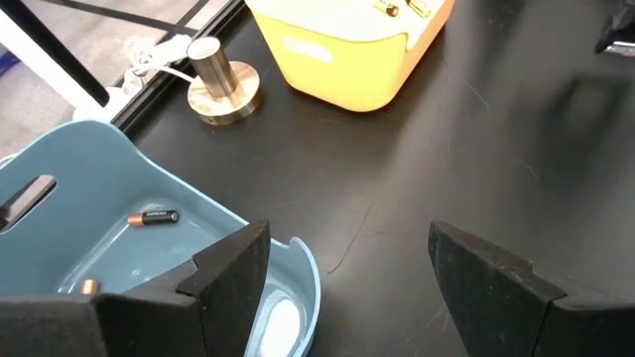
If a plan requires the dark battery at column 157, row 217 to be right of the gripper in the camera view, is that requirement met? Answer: no
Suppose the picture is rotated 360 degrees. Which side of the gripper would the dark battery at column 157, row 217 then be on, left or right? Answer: left
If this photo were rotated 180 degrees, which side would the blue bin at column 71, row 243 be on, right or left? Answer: right
